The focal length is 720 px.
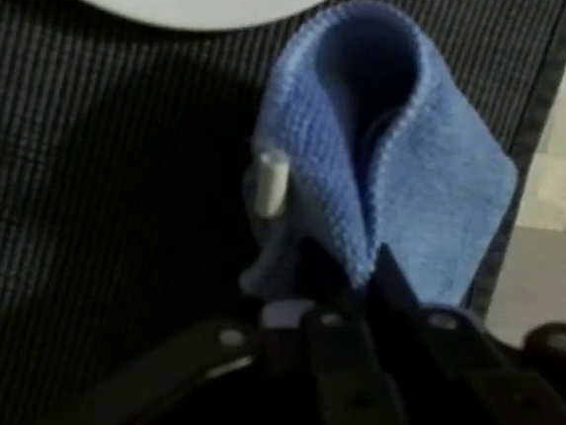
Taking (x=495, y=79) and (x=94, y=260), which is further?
(x=495, y=79)

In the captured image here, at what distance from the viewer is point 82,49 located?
7.25 inches

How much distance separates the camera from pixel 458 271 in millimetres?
182

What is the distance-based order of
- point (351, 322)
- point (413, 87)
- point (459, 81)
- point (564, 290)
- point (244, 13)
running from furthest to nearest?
point (564, 290)
point (459, 81)
point (244, 13)
point (413, 87)
point (351, 322)

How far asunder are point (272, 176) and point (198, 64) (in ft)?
0.198

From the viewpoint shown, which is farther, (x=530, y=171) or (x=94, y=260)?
(x=530, y=171)

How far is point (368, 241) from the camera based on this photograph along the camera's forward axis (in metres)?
0.150

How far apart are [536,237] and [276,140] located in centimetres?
12.4

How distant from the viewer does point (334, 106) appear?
6.06 inches

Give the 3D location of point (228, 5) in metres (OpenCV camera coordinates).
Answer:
(-0.014, -0.053, 0.186)

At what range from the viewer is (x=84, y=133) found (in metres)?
0.188

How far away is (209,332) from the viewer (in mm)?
119

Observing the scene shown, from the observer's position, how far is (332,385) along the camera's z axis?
101 mm

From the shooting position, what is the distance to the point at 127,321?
0.199 metres

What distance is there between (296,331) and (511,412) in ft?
0.148

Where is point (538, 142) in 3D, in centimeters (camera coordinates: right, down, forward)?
(7.9, -2.2, 23.3)

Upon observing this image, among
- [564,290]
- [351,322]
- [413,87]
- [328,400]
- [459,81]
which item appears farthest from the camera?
[564,290]

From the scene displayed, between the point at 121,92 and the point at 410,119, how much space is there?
78mm

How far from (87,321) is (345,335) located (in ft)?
0.316

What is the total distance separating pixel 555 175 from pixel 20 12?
0.168 meters

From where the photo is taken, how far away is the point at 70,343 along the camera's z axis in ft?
0.638

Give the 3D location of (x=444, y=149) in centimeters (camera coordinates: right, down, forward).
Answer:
(3.5, -1.4, 16.4)

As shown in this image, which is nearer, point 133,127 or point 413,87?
point 413,87
